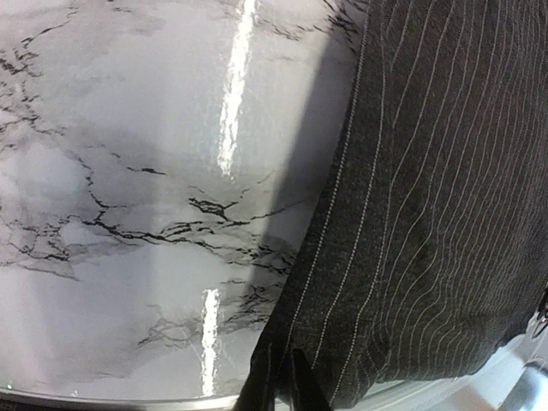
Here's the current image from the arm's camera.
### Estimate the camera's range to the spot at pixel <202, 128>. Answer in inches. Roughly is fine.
4

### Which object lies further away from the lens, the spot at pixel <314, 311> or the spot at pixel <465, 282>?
spot at pixel <465, 282>

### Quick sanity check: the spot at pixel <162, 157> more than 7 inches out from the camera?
no

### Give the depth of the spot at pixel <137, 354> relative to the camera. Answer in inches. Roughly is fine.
4

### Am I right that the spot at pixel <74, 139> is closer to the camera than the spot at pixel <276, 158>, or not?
yes

